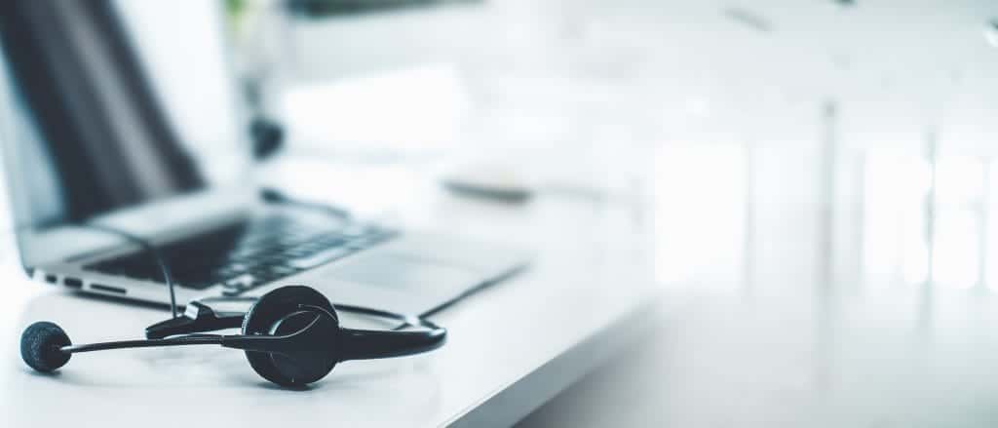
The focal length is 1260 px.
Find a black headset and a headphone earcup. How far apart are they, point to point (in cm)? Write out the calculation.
Black headset: pixel (266, 336), depth ~ 71.6 cm
Headphone earcup: pixel (274, 319), depth ~ 73.9 cm
Gap in the image plane ~ 0.8 cm
Depth gap = 73.9 - 71.6 = 2.3 cm
Total distance = sqrt(gap in the image plane**2 + depth gap**2) = sqrt(0.8**2 + 2.3**2) = 2.4 cm
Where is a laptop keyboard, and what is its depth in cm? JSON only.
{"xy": [246, 253], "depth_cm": 94.0}
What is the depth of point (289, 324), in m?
0.73
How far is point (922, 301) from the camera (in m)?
0.94
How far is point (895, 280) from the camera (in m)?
0.99
